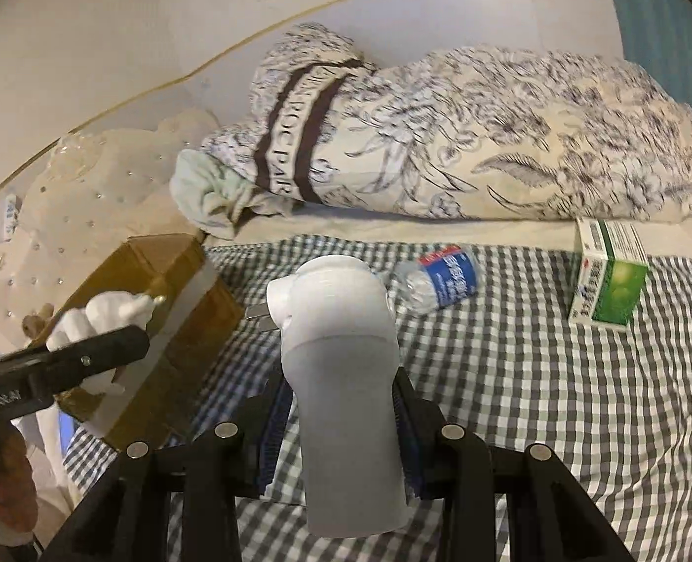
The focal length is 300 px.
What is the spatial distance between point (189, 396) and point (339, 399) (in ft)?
1.095

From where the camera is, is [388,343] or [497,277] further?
[497,277]

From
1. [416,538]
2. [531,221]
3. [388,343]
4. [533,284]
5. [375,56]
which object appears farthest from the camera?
[375,56]

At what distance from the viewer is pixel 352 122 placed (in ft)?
1.509

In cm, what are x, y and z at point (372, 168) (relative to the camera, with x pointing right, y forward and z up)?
(4.1, 45.1, 17.5)

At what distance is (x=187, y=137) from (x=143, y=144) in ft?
0.862

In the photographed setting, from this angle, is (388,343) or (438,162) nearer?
(388,343)

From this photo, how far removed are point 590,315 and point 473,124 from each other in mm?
325

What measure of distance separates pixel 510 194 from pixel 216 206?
1.952ft

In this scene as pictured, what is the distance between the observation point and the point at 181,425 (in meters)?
0.304

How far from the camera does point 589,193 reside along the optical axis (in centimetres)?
33.7

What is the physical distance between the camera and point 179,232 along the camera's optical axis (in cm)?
64.1

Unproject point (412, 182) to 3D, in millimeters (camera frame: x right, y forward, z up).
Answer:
(102, 441, 150)

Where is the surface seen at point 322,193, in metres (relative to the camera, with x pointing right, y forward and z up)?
(-0.041, 0.513, 0.152)

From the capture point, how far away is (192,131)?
135.5 cm

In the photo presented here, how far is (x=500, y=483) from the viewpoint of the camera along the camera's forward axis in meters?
0.060

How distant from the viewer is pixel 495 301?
32.5cm

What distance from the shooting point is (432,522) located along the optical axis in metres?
0.171

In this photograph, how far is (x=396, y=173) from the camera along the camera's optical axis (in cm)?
44.2

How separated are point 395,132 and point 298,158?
0.561 ft

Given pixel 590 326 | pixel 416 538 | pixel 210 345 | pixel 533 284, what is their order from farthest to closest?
pixel 210 345 > pixel 533 284 > pixel 590 326 > pixel 416 538

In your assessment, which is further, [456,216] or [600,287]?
[456,216]

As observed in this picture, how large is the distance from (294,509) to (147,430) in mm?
194
